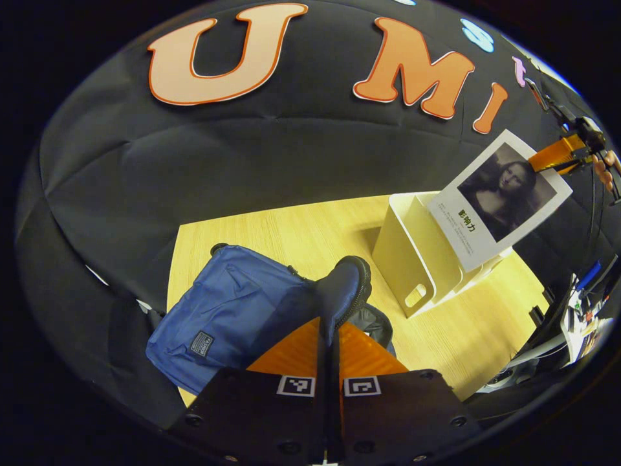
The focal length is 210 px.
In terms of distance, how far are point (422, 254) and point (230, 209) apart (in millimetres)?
527

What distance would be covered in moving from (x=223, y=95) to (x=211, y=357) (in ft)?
1.701

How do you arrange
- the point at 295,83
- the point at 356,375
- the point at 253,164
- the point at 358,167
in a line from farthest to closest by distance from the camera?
1. the point at 358,167
2. the point at 253,164
3. the point at 295,83
4. the point at 356,375

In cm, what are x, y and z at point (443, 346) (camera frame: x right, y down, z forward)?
(28.8, 28.5, 31.9)

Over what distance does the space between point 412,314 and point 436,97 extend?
0.618 metres

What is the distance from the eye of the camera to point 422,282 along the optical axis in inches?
13.31

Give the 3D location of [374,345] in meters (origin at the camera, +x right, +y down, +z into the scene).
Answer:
(0.036, 0.073, 0.097)

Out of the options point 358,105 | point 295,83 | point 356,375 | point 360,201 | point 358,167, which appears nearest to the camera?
point 356,375

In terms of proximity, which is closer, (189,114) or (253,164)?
(189,114)

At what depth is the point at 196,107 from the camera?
0.999 feet

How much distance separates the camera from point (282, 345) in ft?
0.329

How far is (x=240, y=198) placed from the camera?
0.549m

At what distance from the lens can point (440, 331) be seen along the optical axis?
345mm

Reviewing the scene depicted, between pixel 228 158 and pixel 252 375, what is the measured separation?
490mm

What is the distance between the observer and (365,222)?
0.602 meters

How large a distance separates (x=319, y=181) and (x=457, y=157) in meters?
0.522

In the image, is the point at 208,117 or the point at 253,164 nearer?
the point at 208,117

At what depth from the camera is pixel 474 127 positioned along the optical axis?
1.454 feet

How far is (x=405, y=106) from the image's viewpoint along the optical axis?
0.384 metres

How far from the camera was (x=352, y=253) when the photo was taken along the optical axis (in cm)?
52.2

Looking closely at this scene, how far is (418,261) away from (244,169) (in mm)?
457

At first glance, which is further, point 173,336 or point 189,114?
point 189,114

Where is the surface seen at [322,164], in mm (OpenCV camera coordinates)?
(30, -208, 521)
